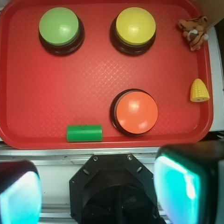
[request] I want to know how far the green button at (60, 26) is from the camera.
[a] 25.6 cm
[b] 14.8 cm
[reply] [a] 25.6 cm
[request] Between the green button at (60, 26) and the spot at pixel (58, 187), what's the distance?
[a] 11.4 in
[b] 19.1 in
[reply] [a] 11.4 in
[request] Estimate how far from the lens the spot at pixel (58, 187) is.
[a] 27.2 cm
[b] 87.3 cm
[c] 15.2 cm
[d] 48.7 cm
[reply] [a] 27.2 cm
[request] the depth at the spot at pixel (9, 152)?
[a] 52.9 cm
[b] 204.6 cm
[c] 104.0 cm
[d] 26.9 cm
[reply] [d] 26.9 cm
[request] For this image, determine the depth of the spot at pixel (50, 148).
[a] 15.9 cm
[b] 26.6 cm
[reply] [b] 26.6 cm
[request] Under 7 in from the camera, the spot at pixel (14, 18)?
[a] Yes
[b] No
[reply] [b] No
